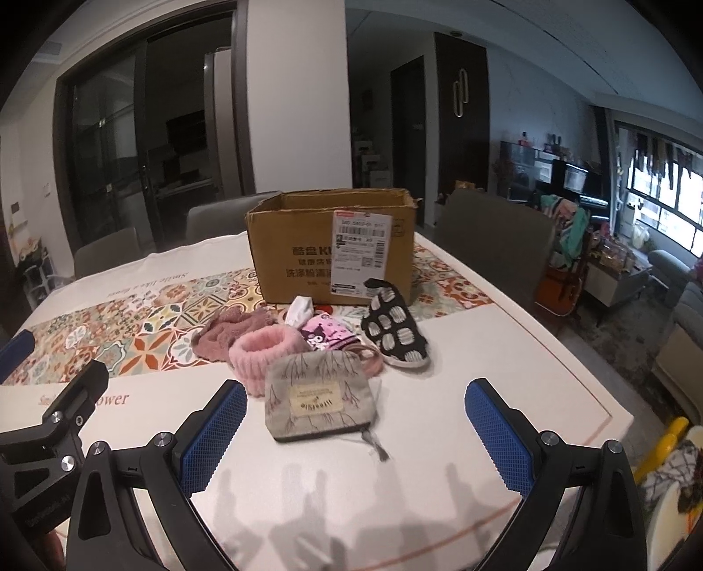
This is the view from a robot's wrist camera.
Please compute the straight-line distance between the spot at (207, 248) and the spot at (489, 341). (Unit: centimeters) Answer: 72.4 centimeters
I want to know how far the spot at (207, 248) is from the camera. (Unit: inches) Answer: 26.7 inches
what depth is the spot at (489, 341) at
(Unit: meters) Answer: 0.324 meters
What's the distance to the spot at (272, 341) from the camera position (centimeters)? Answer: 28.5 centimeters
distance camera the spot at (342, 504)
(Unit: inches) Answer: 6.7 inches
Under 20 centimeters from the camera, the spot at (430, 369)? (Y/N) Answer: N
